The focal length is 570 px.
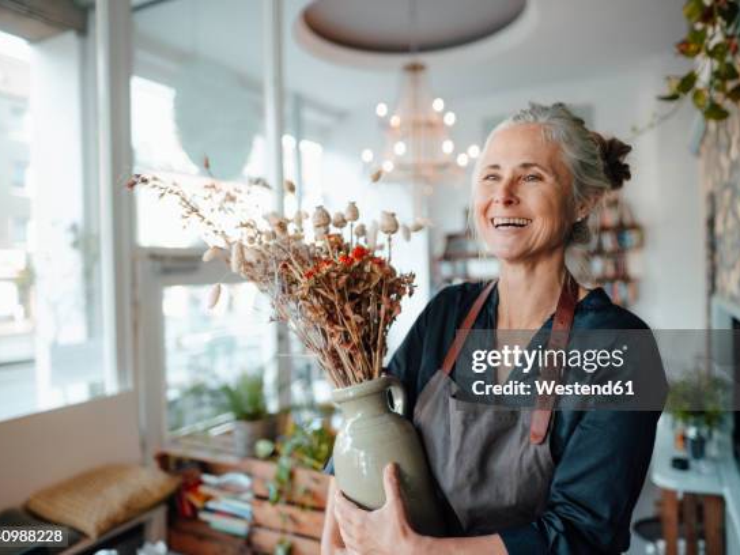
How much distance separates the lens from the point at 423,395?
1032 millimetres

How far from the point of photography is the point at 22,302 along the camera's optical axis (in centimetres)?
212

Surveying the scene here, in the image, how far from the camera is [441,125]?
3843 millimetres

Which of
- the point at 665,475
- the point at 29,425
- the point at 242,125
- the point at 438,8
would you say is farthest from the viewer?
the point at 438,8

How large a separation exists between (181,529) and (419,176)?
2.67m

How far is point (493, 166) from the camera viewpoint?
1001 mm

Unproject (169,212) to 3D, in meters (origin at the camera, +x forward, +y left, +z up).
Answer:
(2.68, 0.94, 0.30)

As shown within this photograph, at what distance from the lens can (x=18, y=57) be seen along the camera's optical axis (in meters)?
2.12

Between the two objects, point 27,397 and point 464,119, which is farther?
point 464,119

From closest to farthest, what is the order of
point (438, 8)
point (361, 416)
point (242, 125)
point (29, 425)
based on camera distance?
point (361, 416) → point (29, 425) → point (242, 125) → point (438, 8)

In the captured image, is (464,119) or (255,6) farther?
(464,119)

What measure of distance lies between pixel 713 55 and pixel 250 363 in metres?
2.68

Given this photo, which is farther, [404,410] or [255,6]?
[255,6]

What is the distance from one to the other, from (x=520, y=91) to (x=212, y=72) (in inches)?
135

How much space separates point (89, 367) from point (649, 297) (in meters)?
4.49

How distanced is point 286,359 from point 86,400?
123cm

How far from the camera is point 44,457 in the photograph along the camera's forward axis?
82.5 inches

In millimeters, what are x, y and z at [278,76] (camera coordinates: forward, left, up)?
(3224, 521, 1140)

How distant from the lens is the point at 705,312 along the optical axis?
15.2 ft

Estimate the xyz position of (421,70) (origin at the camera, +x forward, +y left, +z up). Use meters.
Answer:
(4.10, -0.37, 1.51)

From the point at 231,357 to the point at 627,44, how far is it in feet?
12.3

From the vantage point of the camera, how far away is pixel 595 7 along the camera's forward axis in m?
3.66

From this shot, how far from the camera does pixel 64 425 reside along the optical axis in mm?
2189
